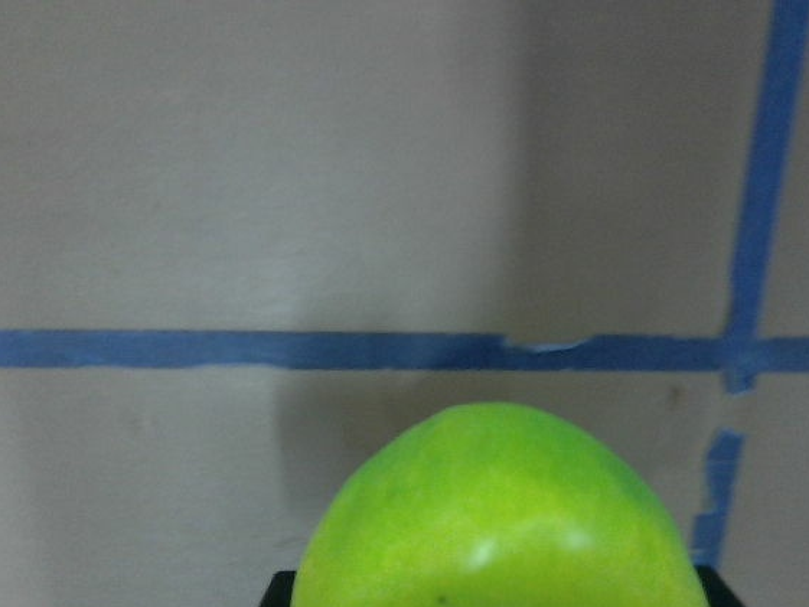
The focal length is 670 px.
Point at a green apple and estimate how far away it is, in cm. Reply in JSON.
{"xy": [496, 555], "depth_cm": 10.7}
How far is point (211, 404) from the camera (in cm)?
18.2
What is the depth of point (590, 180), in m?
0.17
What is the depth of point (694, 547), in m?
0.20
